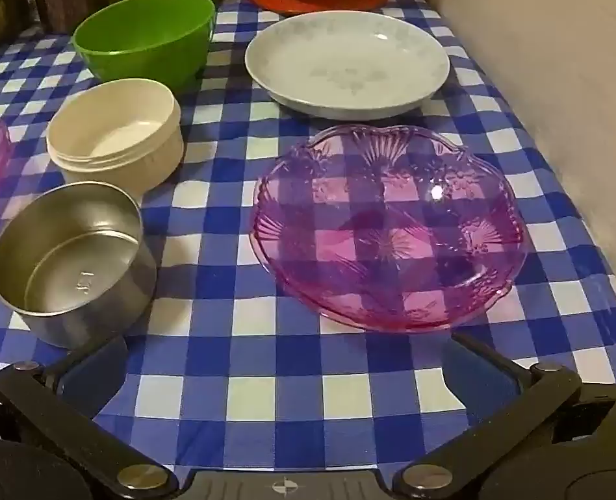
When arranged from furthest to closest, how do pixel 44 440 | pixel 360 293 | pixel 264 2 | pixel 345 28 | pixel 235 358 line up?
pixel 264 2, pixel 345 28, pixel 360 293, pixel 235 358, pixel 44 440

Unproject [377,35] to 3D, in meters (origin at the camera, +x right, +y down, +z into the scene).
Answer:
(0.081, -0.243, 0.513)

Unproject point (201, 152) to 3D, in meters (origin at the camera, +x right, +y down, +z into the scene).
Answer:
(-0.093, -0.084, 0.411)

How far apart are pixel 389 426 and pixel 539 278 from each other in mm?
157

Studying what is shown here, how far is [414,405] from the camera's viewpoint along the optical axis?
10.49 inches

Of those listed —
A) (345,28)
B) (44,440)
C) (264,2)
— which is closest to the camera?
(44,440)

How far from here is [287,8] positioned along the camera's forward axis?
0.576 meters

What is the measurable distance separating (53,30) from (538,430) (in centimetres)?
76.9

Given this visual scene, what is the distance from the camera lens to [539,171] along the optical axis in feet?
1.276

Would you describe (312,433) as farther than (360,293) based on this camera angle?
No

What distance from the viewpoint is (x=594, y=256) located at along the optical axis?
1.079 ft

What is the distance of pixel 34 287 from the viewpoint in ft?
1.032

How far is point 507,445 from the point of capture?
0.210 ft

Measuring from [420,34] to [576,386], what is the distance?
489mm

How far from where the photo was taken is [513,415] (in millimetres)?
71

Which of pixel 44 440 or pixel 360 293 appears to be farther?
pixel 360 293

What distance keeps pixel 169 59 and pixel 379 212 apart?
24.0 centimetres

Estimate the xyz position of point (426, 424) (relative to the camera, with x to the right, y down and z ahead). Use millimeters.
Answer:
(68, 99, 258)

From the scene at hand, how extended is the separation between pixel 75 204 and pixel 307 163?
0.617ft

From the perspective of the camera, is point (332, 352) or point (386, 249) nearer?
point (332, 352)

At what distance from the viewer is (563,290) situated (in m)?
0.314

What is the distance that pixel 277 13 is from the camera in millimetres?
590
